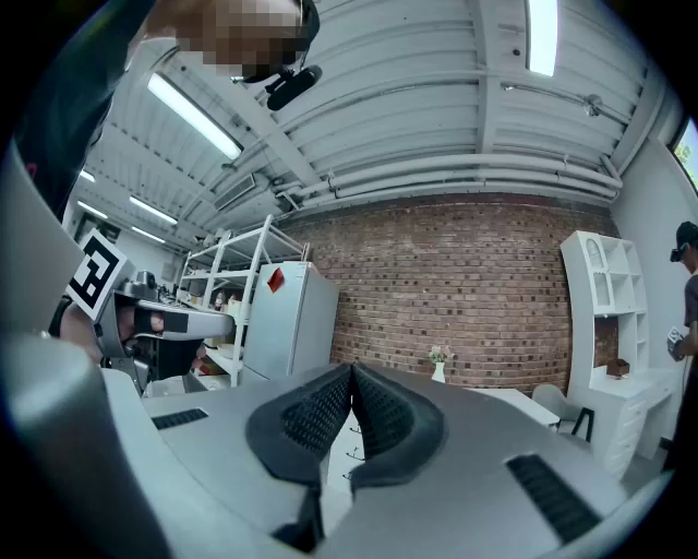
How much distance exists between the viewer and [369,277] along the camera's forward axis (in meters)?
1.618

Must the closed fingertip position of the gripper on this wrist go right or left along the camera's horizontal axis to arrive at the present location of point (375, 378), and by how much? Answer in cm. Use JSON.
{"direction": "right", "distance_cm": 2.0}

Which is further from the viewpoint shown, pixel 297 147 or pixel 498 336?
pixel 297 147

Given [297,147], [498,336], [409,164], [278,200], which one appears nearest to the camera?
[498,336]

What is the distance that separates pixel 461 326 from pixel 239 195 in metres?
3.085

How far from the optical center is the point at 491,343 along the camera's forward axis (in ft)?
3.430

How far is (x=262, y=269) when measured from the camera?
4.341ft

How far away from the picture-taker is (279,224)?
8.150 feet

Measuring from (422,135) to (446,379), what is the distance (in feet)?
7.542

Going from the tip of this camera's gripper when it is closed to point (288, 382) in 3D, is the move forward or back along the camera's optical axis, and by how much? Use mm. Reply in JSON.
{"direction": "back", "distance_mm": 31}

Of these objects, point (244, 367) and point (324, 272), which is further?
point (324, 272)

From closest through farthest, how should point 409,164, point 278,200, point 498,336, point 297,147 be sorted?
1. point 498,336
2. point 409,164
3. point 297,147
4. point 278,200

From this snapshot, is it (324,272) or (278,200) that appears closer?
(324,272)

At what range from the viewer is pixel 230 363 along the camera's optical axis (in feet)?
4.260

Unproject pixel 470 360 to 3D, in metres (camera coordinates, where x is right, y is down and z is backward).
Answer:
(0.941, 0.648, -1.073)

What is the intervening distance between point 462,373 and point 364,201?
80.74 inches

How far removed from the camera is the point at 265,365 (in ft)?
3.446

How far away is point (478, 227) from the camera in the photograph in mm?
1340

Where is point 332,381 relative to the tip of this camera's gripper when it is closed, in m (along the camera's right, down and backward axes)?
(-0.004, 0.002, 0.026)

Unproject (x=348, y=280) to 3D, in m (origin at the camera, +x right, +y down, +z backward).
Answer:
(-0.036, 0.008, -1.700)

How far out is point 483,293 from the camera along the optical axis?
118.0 centimetres

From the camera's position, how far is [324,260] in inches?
74.71

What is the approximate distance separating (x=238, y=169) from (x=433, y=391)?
295.2cm

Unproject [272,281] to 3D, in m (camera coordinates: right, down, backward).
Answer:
(-0.613, 0.015, -1.200)

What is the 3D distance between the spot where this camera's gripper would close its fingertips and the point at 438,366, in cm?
124.4

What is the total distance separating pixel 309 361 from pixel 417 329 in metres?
0.915

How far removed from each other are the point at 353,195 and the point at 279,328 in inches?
60.89
